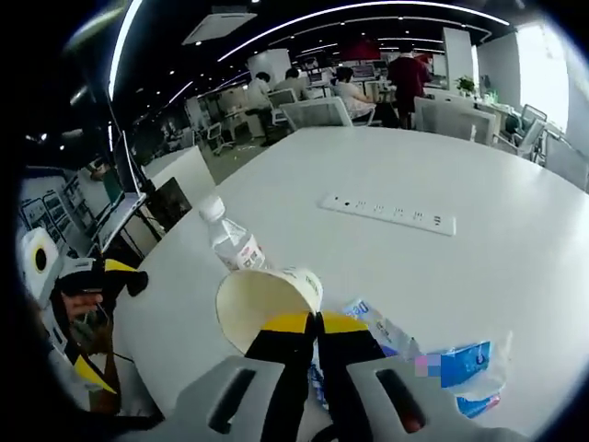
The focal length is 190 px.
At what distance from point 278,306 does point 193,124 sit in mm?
5751

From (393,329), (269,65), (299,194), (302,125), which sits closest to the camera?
(393,329)

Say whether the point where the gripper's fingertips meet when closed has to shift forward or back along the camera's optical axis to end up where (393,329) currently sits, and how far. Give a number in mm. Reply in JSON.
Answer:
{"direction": "forward", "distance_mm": 79}

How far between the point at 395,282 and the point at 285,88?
10.214 feet

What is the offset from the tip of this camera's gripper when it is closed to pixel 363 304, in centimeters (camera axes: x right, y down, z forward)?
(6.1, 5.3, 11.4)

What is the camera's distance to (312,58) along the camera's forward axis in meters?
2.50

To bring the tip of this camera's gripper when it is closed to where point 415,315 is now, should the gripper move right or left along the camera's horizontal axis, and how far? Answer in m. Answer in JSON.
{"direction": "right", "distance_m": 0.136}

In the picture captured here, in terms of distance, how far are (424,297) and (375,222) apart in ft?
0.59

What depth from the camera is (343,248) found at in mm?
344

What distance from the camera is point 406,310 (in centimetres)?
23.4

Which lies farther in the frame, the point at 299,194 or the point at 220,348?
the point at 299,194

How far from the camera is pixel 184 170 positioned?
1.57 m

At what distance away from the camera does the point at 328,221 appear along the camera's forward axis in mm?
404

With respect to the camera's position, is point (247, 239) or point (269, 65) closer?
point (247, 239)

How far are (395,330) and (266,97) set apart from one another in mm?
3486

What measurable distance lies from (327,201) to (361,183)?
106mm

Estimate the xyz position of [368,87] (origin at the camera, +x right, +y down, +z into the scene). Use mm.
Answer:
(942, -2259, 2498)

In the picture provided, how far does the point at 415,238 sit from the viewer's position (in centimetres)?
31.9

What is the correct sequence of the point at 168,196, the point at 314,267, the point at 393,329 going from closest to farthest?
1. the point at 393,329
2. the point at 314,267
3. the point at 168,196

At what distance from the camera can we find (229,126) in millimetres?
4041

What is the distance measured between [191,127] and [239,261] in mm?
5570

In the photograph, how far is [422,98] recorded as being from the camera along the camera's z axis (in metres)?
0.70

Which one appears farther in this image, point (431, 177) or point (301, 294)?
point (431, 177)

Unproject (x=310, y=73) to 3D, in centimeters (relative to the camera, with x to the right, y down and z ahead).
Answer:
(-0.9, -275.0, 273.7)

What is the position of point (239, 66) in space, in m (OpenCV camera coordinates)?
(-2.036, -4.511, 3.886)

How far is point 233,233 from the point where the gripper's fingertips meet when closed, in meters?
0.15

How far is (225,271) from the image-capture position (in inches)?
14.15
